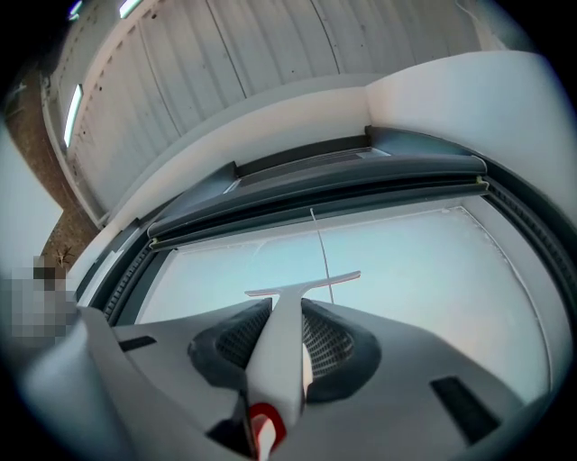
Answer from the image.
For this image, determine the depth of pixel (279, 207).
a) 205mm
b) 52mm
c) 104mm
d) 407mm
a
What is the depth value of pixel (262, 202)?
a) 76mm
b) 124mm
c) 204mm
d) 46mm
c
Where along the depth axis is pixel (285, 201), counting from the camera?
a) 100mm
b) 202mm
b
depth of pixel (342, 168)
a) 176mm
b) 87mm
a
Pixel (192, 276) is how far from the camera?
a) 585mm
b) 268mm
b
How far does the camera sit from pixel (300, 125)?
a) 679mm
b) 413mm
a
